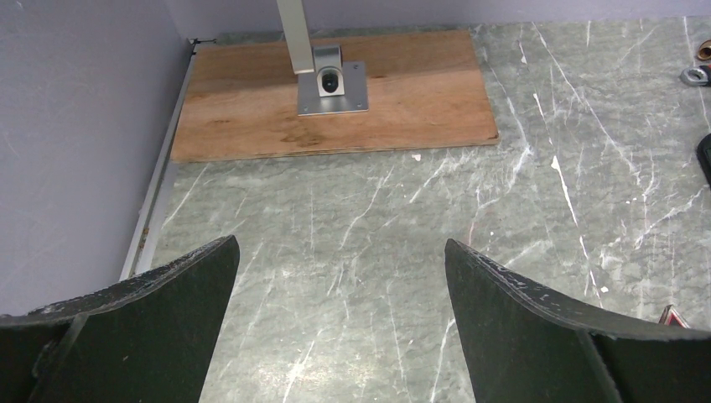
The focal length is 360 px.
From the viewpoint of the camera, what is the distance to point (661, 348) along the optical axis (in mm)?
45

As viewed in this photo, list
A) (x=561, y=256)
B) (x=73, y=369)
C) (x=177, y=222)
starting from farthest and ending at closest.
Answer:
(x=177, y=222), (x=561, y=256), (x=73, y=369)

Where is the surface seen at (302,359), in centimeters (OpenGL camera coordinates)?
(-5.3, -15.9, -36.8)

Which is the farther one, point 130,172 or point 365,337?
point 130,172

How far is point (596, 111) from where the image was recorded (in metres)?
0.501

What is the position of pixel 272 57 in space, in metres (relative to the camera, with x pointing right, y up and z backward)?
(-0.130, 0.230, -0.567)

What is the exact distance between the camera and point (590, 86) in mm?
523

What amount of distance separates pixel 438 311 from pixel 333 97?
0.320m

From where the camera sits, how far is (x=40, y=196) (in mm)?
353

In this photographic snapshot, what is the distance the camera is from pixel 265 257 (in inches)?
16.68

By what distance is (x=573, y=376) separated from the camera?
6.3 centimetres

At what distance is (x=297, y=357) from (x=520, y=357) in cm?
32.7

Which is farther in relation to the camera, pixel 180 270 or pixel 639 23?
pixel 639 23

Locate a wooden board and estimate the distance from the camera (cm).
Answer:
(252, 110), 51.6 cm

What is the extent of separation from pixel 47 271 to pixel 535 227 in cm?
52.6

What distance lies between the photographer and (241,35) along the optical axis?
0.620 metres

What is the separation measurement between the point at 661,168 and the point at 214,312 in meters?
0.552

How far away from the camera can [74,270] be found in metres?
0.389
